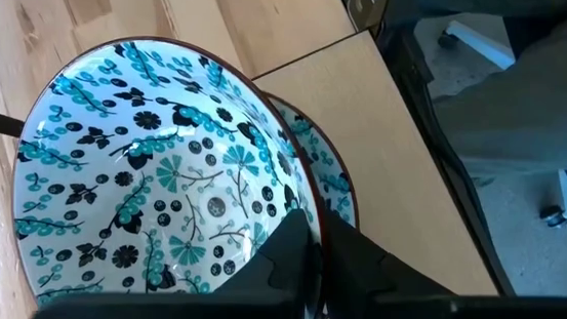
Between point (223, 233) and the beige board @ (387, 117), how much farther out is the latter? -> 66 mm, approximately.
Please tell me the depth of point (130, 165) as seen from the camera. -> Point (130, 165) sits about 146 mm away.
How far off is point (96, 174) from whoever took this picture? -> 142 mm or so.
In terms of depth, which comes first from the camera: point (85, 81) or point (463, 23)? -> That's point (85, 81).
